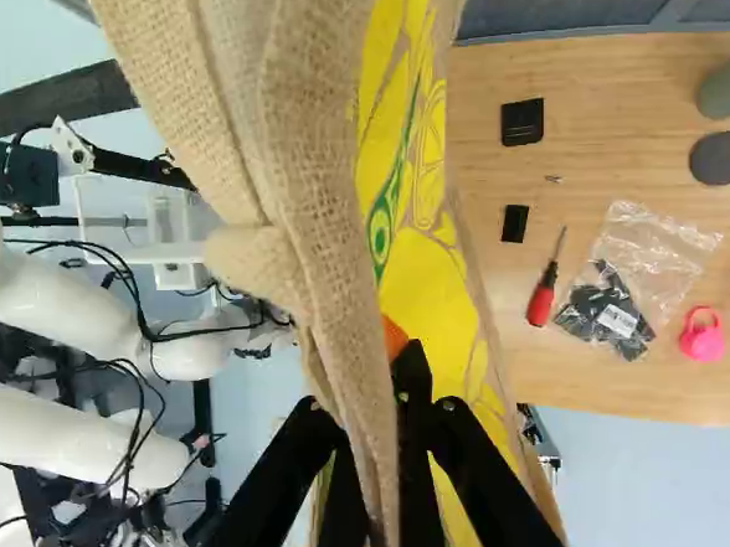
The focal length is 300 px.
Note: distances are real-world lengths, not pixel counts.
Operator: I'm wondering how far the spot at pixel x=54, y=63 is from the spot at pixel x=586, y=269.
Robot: about 2687 mm
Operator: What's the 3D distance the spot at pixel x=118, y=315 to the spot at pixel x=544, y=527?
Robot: about 668 mm
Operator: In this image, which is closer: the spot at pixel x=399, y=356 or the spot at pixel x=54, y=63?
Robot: the spot at pixel x=399, y=356
